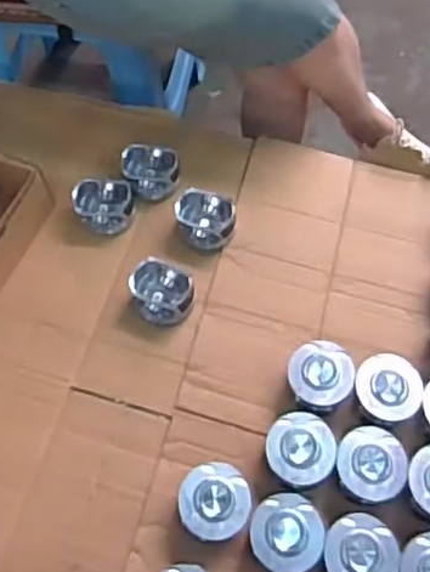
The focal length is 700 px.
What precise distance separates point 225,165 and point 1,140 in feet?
1.034

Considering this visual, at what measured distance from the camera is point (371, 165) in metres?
0.993

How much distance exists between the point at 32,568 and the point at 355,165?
65.0 cm

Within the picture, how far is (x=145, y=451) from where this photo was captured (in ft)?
2.647

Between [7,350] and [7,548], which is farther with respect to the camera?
[7,350]

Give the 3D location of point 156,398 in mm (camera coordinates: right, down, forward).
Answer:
(-69, 130, 833)

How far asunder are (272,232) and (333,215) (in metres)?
0.087

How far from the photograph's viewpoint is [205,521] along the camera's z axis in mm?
729

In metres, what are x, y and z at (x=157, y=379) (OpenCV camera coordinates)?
(-0.069, 0.109, 0.844)

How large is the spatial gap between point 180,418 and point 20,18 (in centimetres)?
63.2

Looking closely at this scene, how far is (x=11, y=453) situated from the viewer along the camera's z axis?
2.678 feet

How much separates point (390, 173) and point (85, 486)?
1.897 feet

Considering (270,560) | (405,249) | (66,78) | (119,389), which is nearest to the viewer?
(270,560)

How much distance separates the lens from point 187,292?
845mm

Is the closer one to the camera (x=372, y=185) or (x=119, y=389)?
(x=119, y=389)

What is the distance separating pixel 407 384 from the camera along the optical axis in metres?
0.792

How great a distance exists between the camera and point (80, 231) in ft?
3.057

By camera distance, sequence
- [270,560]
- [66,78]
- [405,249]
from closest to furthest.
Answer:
[270,560] → [405,249] → [66,78]

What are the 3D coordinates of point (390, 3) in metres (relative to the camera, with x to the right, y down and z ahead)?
(0.399, -0.643, 1.533)

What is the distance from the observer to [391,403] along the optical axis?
77.4cm

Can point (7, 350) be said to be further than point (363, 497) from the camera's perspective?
Yes

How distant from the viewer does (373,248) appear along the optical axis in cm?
92.8

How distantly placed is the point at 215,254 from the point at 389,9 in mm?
933
